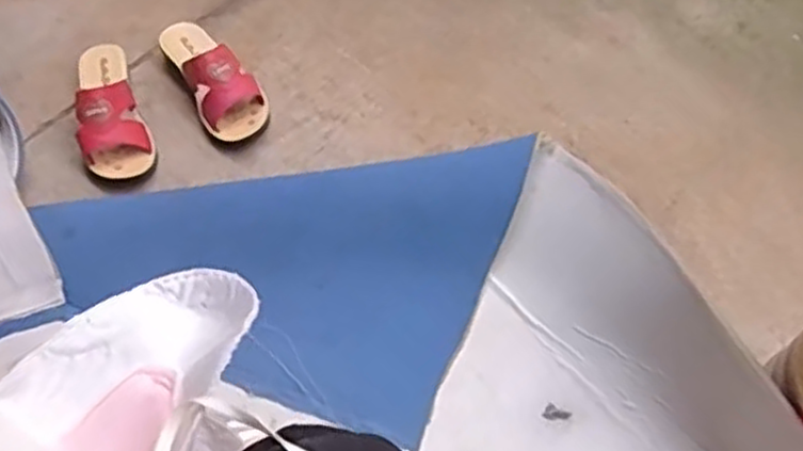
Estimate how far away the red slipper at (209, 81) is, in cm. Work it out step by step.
Edge pixels: (183, 21), (248, 139)
Physical size parallel to the image plane ≈ 17.7 cm
Apparent size = sqrt((248 - 183)^2 + (139 - 21)^2) = 135 px
Focal length ≈ 810 px
Depth = focal length * physical size / apparent size = 810 * 17.7 / 135 = 106.2 cm
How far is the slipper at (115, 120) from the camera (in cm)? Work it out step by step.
Edge pixels: (85, 50), (127, 180)
Physical size parallel to the image plane ≈ 17.6 cm
Apparent size = sqrt((127 - 85)^2 + (180 - 50)^2) = 137 px
Depth = focal length * physical size / apparent size = 810 * 17.6 / 137 = 104.1 cm
